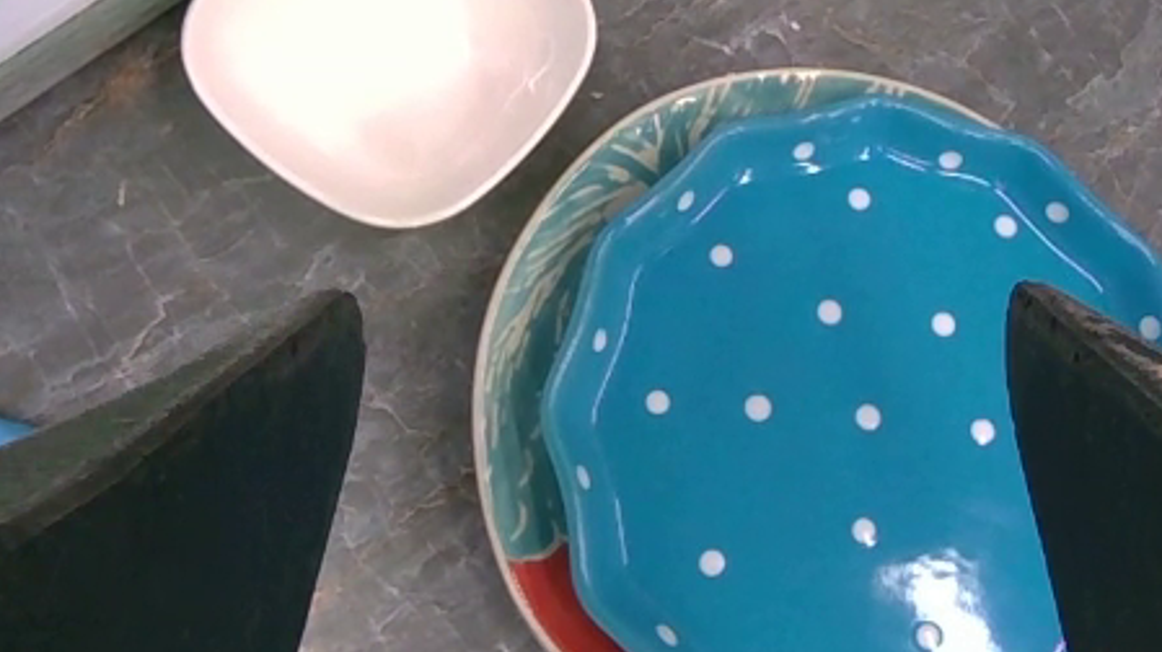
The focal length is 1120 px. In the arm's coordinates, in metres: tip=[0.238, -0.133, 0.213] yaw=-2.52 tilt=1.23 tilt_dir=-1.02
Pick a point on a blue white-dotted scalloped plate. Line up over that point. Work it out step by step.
Blue white-dotted scalloped plate: at (777, 402)
Where the gripper would land: (573, 446)
Gap right in the picture: about 0.060 m
Gap up in the picture: about 0.015 m
Picture right, in the arm's axes = (cos(yaw), sin(yaw)) = (cos(-2.52), sin(-2.52)) = (-0.813, -0.582)
Picture up, in the arm's axes = (-sin(yaw), cos(yaw)) = (0.582, -0.813)
Move = gap right * picture right + gap up * picture up = 0.060 * (-0.813, -0.582) + 0.015 * (0.582, -0.813) = (-0.040, -0.047) m
New position = tip + move = (0.238, -0.133) + (-0.040, -0.047) = (0.198, -0.180) m
Length of the move = sqrt((-0.040)^2 + (-0.047)^2) = 0.062 m
Lined up before the move (within 0.02 m)? 0.062 >= 0.02, so no
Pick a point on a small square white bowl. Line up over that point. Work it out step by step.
Small square white bowl: at (389, 34)
Where the gripper would land: (573, 446)
Gap right in the picture: about -0.059 m
Gap up in the picture: about 0.124 m
Picture right, in the arm's axes = (cos(yaw), sin(yaw)) = (cos(-2.52), sin(-2.52)) = (-0.813, -0.582)
Picture up, in the arm's axes = (-sin(yaw), cos(yaw)) = (0.582, -0.813)
Move = gap right * picture right + gap up * picture up = -0.059 * (-0.813, -0.582) + 0.124 * (0.582, -0.813) = (0.120, -0.066) m
New position = tip + move = (0.238, -0.133) + (0.120, -0.066) = (0.358, -0.199) m
Length of the move = sqrt(0.120^2 + (-0.066)^2) = 0.137 m
Lined up before the move (within 0.02 m)? 0.137 >= 0.02, so no
